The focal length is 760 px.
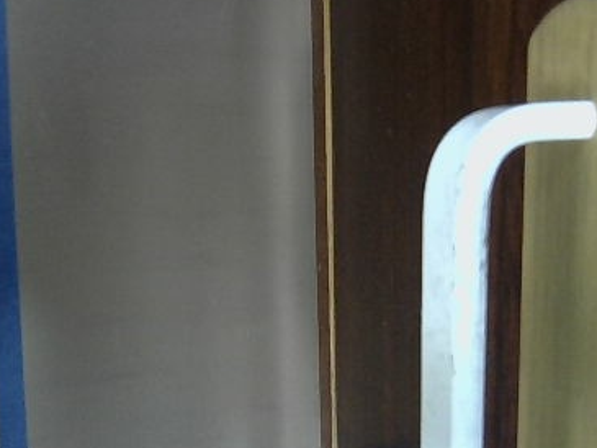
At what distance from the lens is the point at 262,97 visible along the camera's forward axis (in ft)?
0.96

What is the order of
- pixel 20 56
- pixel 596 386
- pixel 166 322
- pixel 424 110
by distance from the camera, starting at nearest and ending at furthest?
pixel 596 386 < pixel 424 110 < pixel 20 56 < pixel 166 322

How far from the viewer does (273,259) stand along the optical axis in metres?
0.30

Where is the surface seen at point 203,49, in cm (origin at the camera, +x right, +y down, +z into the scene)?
(-3.5, -6.4, 28.3)

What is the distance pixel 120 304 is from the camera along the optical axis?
27.7 cm

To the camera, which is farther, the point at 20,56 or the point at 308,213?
the point at 308,213

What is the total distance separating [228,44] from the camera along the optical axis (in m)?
0.29

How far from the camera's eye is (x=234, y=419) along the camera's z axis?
0.980 feet

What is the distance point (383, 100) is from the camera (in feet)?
0.82

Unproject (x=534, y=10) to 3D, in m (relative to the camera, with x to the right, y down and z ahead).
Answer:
(0.052, -0.047, 0.174)

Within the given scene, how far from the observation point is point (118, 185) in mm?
274

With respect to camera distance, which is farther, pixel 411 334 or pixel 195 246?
pixel 195 246

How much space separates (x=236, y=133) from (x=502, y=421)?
153mm

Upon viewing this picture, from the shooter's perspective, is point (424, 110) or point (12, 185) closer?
point (424, 110)

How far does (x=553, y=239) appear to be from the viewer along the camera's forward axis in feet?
0.54

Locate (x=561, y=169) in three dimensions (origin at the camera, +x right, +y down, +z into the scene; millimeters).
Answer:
(54, -11, 161)

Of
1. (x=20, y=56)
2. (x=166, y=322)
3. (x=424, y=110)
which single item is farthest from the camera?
(x=166, y=322)

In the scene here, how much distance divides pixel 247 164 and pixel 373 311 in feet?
0.25

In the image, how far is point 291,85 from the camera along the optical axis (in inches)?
11.70

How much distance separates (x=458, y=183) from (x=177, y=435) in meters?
0.19

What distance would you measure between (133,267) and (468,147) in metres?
0.17

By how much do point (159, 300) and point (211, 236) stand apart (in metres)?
0.03

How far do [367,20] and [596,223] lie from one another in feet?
0.42
